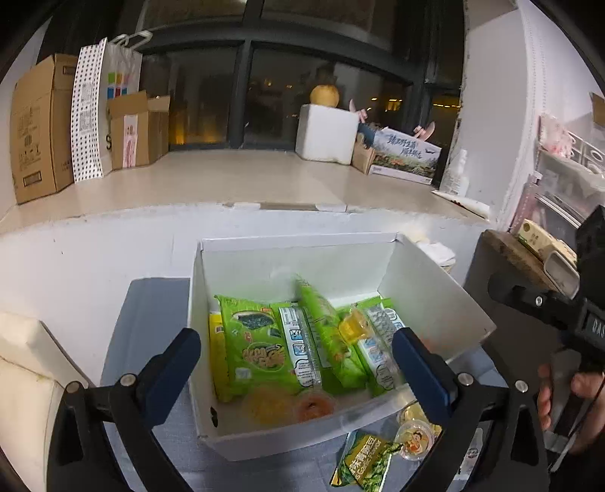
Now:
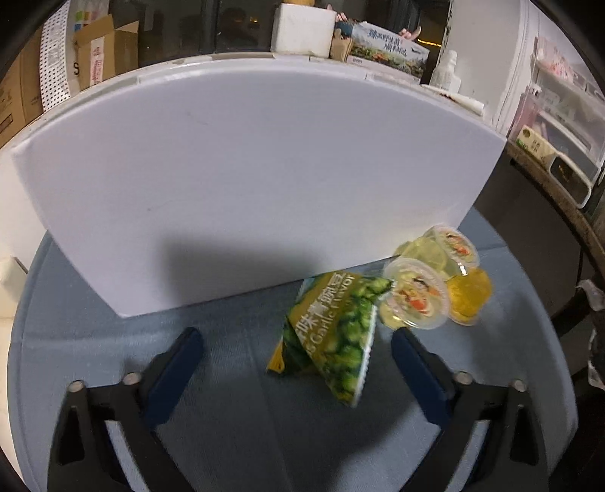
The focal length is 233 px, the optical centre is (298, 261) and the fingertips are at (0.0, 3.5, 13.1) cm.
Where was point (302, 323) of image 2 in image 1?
[353, 464]
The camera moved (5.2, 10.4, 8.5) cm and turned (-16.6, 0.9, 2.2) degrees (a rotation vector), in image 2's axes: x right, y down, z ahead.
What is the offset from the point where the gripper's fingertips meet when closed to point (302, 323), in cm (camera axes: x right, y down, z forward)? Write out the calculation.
In image 1: (353, 464)
Lens distortion: too large to triangulate
Estimated depth ~ 11.1 cm
Right of the camera = (x - centre x) * depth / focal length = (302 - 298) * 11.1 / 233 = 0.2 cm
Down from the camera = (y - centre y) * depth / focal length = (323 - 261) * 11.1 / 233 = 3.0 cm
From the fingertips = (right, down, depth) - fingertips = (0.2, 3.0, 11.1) - (0.0, 3.5, 13.1) = (0.2, -0.5, -2.0) cm
Between the fingers? yes
